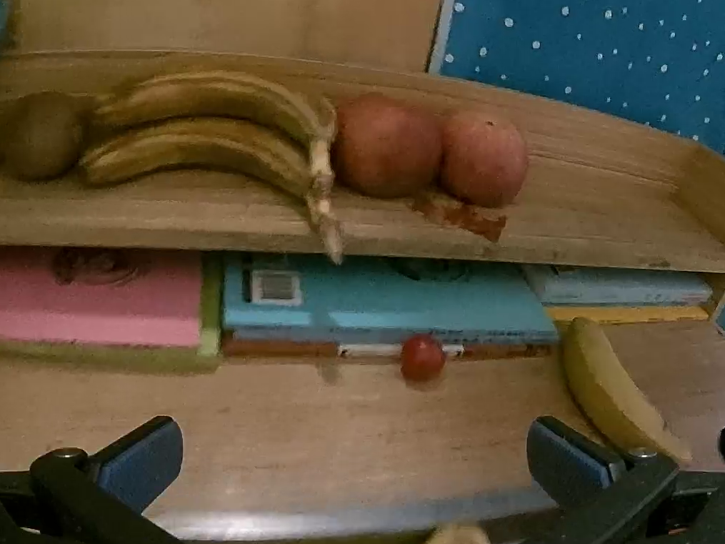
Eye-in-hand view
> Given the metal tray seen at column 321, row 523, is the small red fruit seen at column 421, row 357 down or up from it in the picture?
up
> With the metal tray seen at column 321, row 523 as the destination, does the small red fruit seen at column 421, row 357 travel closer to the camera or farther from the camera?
closer
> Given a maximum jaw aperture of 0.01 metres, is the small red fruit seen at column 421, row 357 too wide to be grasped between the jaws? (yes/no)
yes
